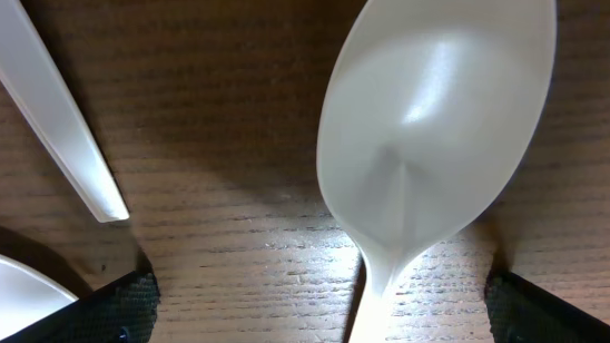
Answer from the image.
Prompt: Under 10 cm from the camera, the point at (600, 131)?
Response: Yep

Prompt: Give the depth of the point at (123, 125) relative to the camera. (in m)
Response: ~0.075 m

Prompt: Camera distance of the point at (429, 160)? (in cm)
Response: ~7.2 cm

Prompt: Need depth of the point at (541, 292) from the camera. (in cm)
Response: ~7.7 cm

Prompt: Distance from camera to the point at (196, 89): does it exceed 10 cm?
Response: Nope

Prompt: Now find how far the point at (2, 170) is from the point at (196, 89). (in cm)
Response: ~4.9 cm

